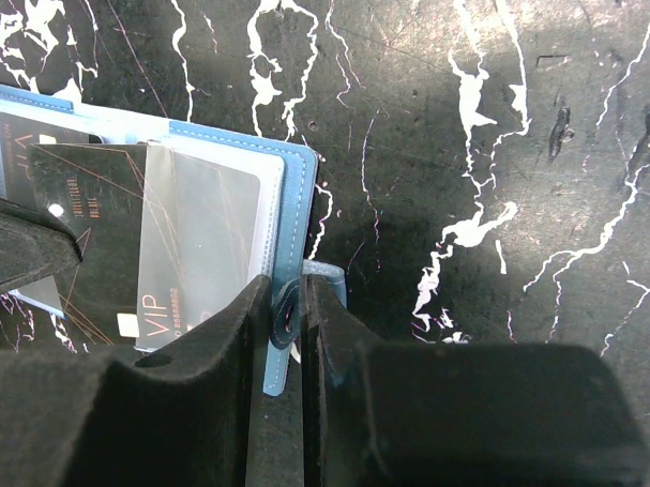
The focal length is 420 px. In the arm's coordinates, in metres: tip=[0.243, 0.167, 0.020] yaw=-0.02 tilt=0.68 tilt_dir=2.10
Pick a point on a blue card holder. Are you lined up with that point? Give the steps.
Blue card holder: pixel (122, 127)
Spot straight below the gripper: (287, 279)
Offset right in the image ~ -0.071 m
Offset up in the image ~ 0.051 m
Image right, in the arm's axes = (cos(yaw), sin(yaw)) = (cos(-0.02), sin(-0.02)) = (1.000, -0.020)
Image up, in the arm's axes = (-sin(yaw), cos(yaw)) = (0.020, 1.000)
Move = offset right * image right + offset up * image up = -0.071 * (1.000, -0.020) + 0.051 * (0.020, 1.000) = (-0.070, 0.052) m
New position = tip + move = (0.243, 0.167) + (-0.070, 0.052) = (0.173, 0.219) m
Length of the move = sqrt((-0.070)**2 + 0.052**2) = 0.087 m
Lined up (within 0.02 m)? 0.087 >= 0.02, so no
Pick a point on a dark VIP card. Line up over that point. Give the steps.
Dark VIP card: pixel (89, 184)
Spot straight below the gripper: (287, 279)
Offset right in the image ~ -0.076 m
Offset up in the image ~ 0.030 m
Image right, in the arm's axes = (cos(yaw), sin(yaw)) = (cos(-0.02), sin(-0.02)) = (1.000, -0.020)
Image up, in the arm's axes = (-sin(yaw), cos(yaw)) = (0.020, 1.000)
Move = offset right * image right + offset up * image up = -0.076 * (1.000, -0.020) + 0.030 * (0.020, 1.000) = (-0.075, 0.032) m
New position = tip + move = (0.243, 0.167) + (-0.075, 0.032) = (0.168, 0.199) m
Length of the move = sqrt((-0.075)**2 + 0.032**2) = 0.082 m
Lined up before the move (within 0.02 m)? 0.082 >= 0.02, so no
